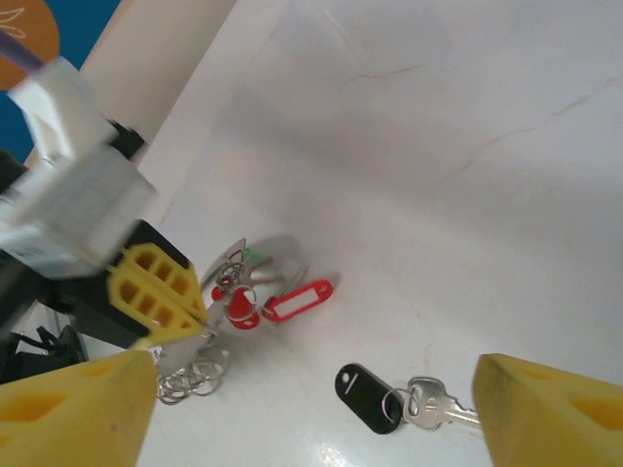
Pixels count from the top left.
the silver key at [438, 408] z-depth	19.1 cm
the black tag at [360, 389] breadth	2.4 cm
the black tag at [360, 389] real-world length	4.7 cm
3D distance between the red tag at [279, 308] and the silver key at [438, 408]	11.9 cm
viewer distance to the black tag at [360, 389]	21.9 cm
